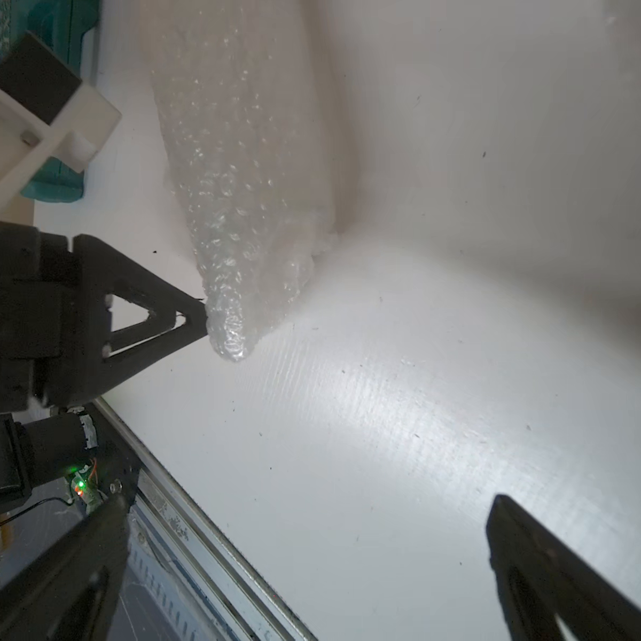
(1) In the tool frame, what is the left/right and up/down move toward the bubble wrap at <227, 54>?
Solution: left 3.2 centimetres, up 11.3 centimetres
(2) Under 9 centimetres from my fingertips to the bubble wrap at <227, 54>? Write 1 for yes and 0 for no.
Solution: 0
